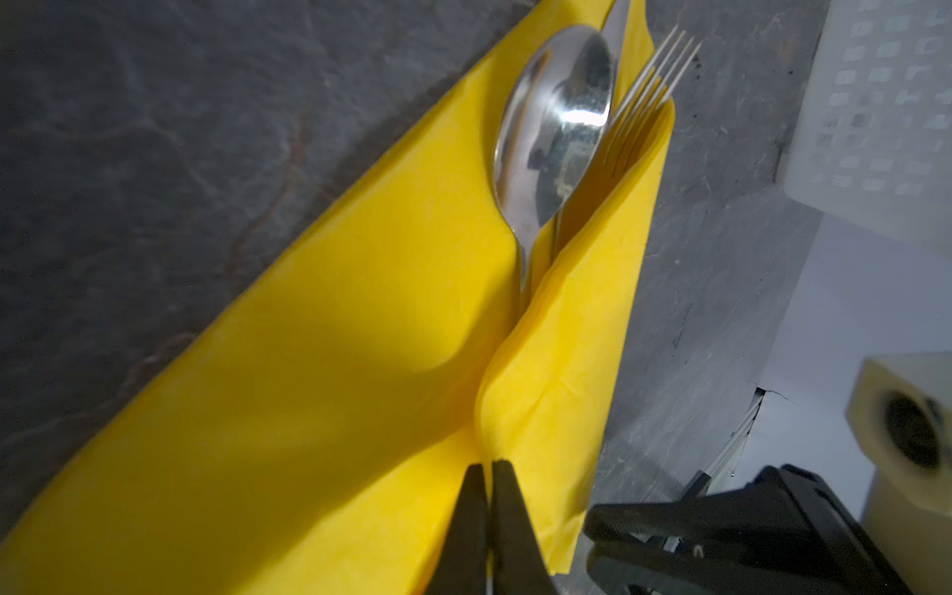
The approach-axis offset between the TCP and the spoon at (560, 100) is 2.9 cm.
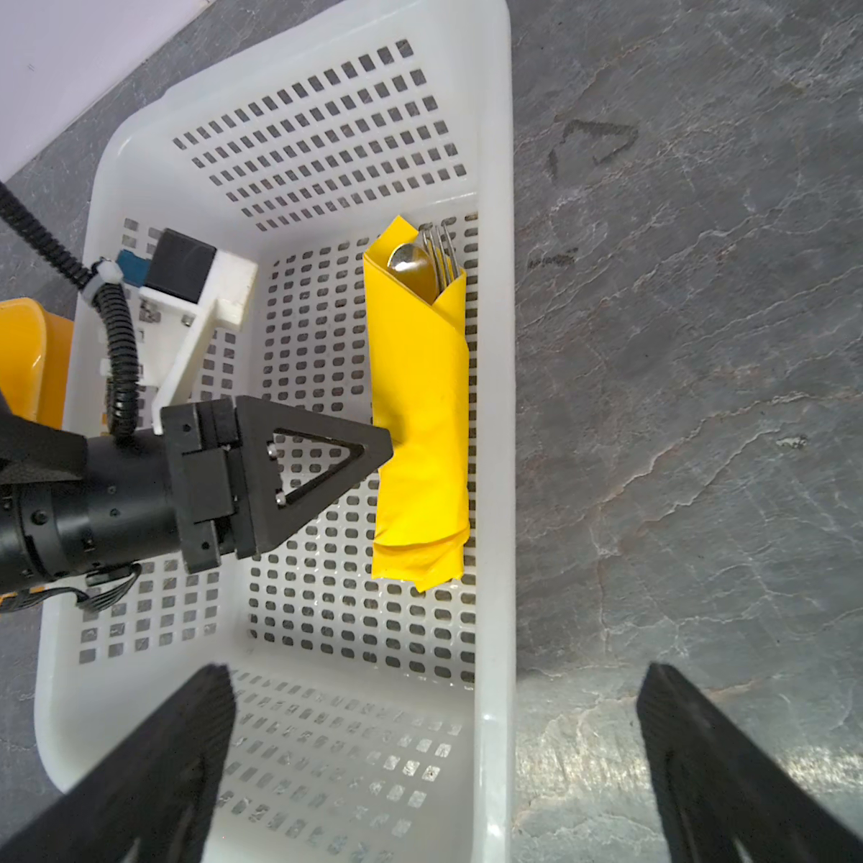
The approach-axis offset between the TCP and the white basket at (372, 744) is 8.7 cm.
